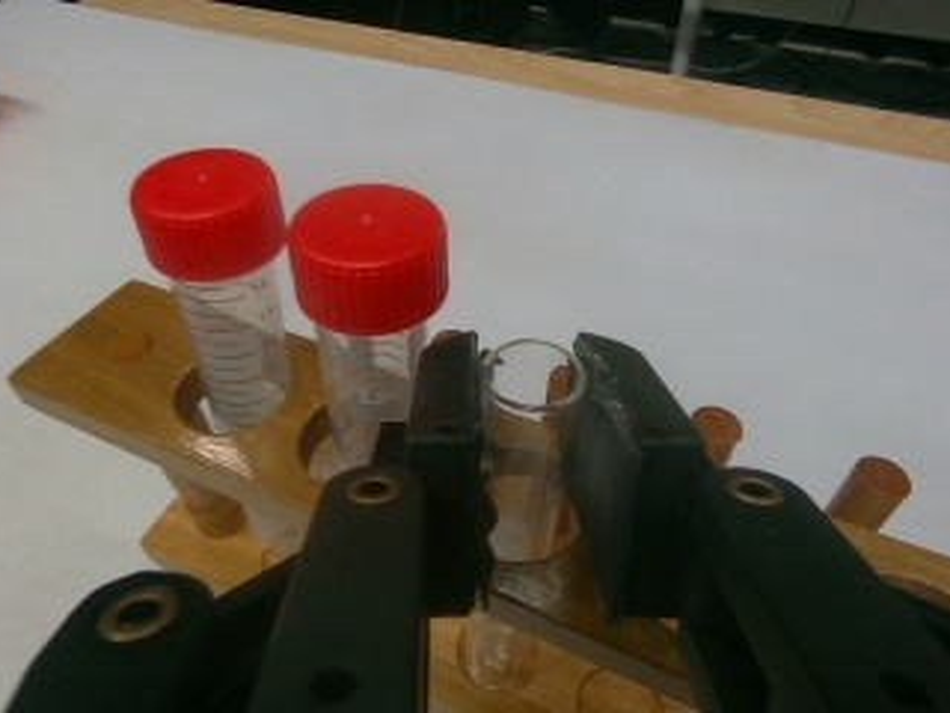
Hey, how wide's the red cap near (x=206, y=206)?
Approx. 19 mm.
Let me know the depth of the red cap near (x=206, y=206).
Approx. 88 mm.
